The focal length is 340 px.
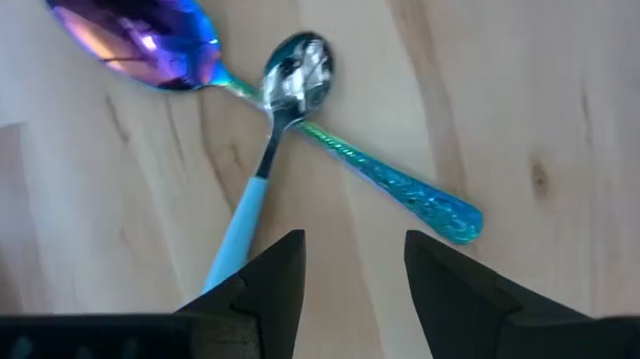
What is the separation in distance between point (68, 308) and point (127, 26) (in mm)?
130

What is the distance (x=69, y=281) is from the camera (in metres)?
0.16

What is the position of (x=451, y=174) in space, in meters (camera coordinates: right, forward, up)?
(0.061, 0.158, 0.002)

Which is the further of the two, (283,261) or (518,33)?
(518,33)

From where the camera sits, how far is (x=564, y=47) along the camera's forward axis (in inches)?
6.05

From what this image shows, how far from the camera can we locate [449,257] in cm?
8.3

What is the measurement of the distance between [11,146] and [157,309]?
98 millimetres

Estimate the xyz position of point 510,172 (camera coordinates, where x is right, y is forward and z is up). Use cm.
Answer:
(9.0, 15.8, 0.3)

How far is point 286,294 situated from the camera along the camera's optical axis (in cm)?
7.5

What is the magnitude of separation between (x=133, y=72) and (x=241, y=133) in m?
0.05

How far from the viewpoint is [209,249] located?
0.16 meters

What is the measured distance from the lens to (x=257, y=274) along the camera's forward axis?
0.07m

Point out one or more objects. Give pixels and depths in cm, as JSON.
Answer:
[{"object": "purple spoon", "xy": [144, 40], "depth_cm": 13.3}, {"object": "silver spoon", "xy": [296, 78], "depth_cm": 15.1}]

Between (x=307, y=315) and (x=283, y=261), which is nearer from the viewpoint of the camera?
(x=283, y=261)

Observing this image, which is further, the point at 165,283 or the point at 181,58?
the point at 165,283

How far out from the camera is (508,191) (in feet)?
0.52

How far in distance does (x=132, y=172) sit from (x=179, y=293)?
2.36 inches

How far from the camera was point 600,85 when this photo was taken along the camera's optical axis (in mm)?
155
